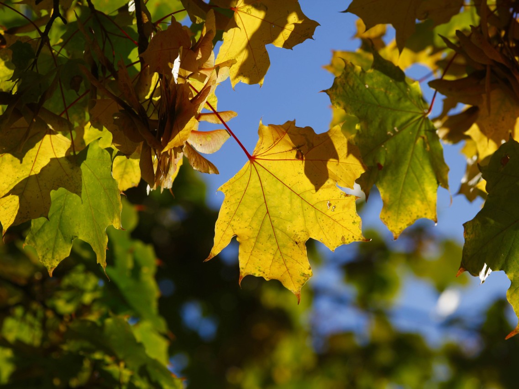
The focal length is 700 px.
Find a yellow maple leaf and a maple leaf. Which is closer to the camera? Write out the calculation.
Yellow maple leaf: pixel (289, 202), depth: about 45.9 cm
Maple leaf: pixel (394, 141), depth: about 50.6 cm
Depths: 45.9 < 50.6
Closer to the camera: yellow maple leaf
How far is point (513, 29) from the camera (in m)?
0.482
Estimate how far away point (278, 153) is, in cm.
45.1
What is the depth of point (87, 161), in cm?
43.1
